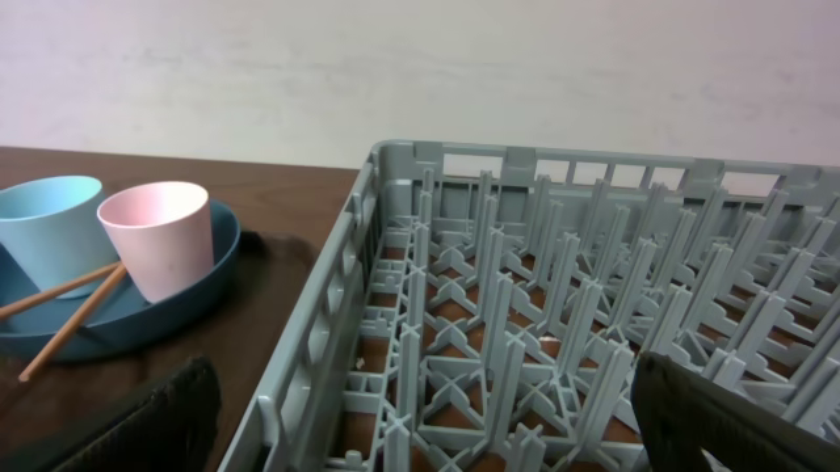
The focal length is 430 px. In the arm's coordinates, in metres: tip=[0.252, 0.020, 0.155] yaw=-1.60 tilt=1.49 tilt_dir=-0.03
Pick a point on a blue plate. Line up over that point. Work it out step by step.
Blue plate: at (129, 321)
Spot straight below the gripper: below the image
Offset right in the image ≈ -0.189 m
Offset up in the image ≈ 0.149 m
Image right, in the arm's axes = (cos(yaw), sin(yaw)) = (cos(-1.60), sin(-1.60)) = (-0.029, -1.000)
Image up, in the arm's axes = (-sin(yaw), cos(yaw)) = (1.000, -0.029)
Move = offset right × image right + offset up × image up = -0.189 × (-0.029, -1.000) + 0.149 × (1.000, -0.029) = (0.154, 0.185) m
Target = tip + move = (0.252, 0.020) + (0.154, 0.185) = (0.406, 0.205) m
Distance to move = √(0.154² + 0.185²) = 0.241 m
Lined up to begin with (within 0.02 m)? 0.241 ≥ 0.02, so no
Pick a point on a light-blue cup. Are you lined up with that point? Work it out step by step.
Light-blue cup: at (54, 237)
Spot straight below the gripper: below the image
Offset right in the image ≈ -0.268 m
Offset up in the image ≈ 0.203 m
Image right, in the arm's axes = (cos(yaw), sin(yaw)) = (cos(-1.60), sin(-1.60)) = (-0.029, -1.000)
Image up, in the arm's axes = (-sin(yaw), cos(yaw)) = (1.000, -0.029)
Move = offset right × image right + offset up × image up = -0.268 × (-0.029, -1.000) + 0.203 × (1.000, -0.029) = (0.211, 0.262) m
Target = tip + move = (0.252, 0.020) + (0.211, 0.262) = (0.463, 0.282) m
Distance to move = √(0.211² + 0.262²) = 0.336 m
Lined up (within 0.02 m)? 0.336 ≥ 0.02, so no
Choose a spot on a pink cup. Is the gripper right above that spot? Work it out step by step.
Pink cup: at (162, 209)
Spot straight below the gripper: below the image
Offset right in the image ≈ -0.210 m
Offset up in the image ≈ 0.247 m
Image right, in the arm's axes = (cos(yaw), sin(yaw)) = (cos(-1.60), sin(-1.60)) = (-0.029, -1.000)
Image up, in the arm's axes = (-sin(yaw), cos(yaw)) = (1.000, -0.029)
Move = offset right × image right + offset up × image up = -0.210 × (-0.029, -1.000) + 0.247 × (1.000, -0.029) = (0.253, 0.203) m
Target = tip + move = (0.252, 0.020) + (0.253, 0.203) = (0.505, 0.223) m
Distance to move = √(0.253² + 0.203²) = 0.324 m
Lined up (within 0.02 m)? 0.324 ≥ 0.02, so no
